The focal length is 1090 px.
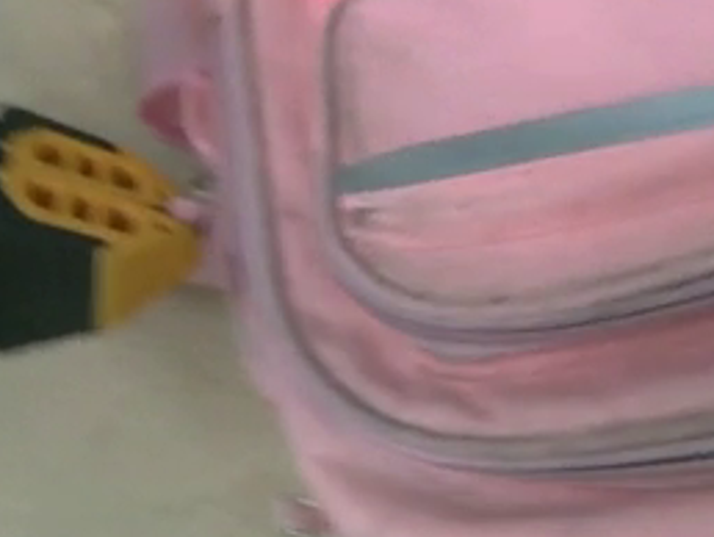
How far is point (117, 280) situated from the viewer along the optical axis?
338 mm

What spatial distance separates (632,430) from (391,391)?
0.182 feet

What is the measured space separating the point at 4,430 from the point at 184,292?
0.089m

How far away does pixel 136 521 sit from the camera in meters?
0.401

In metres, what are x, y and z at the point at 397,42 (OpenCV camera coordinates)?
(0.012, -0.065, 0.309)

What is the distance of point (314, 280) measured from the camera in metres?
0.283

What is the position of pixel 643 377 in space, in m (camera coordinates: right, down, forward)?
(0.062, 0.023, 0.239)

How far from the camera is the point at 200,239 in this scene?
1.179 ft

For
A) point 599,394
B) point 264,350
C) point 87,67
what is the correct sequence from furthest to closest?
point 87,67 → point 264,350 → point 599,394

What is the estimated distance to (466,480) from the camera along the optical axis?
0.808 feet

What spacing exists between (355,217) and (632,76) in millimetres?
82

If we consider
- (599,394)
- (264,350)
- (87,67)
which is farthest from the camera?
(87,67)

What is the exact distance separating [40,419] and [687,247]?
0.285 m

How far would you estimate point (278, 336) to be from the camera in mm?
283

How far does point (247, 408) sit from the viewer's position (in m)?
0.405

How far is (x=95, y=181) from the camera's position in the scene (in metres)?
0.335

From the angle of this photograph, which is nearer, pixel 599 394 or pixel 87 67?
pixel 599 394

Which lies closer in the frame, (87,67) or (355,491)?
(355,491)

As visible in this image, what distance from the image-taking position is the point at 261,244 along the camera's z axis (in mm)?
299

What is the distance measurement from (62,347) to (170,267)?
0.377 feet

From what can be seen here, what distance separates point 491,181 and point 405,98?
4.5 centimetres

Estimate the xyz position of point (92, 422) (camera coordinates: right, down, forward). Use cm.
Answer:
(-10.1, 5.8, 42.5)

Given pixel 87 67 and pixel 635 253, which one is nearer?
pixel 635 253
